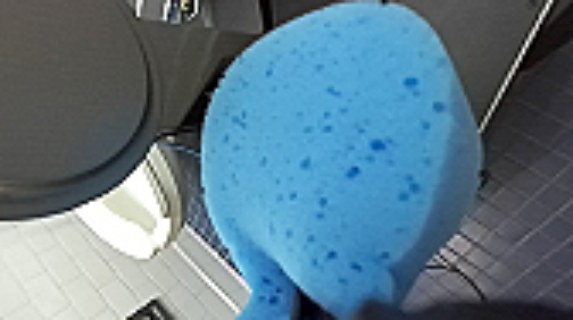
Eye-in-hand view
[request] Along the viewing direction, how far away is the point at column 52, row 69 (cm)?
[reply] 12.2cm
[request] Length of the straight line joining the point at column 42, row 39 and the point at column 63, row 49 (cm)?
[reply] 0.7cm
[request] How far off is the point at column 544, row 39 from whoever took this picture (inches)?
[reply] 14.4in
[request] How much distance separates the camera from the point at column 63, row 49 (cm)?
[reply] 12.6cm
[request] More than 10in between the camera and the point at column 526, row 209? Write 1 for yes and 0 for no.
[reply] 1
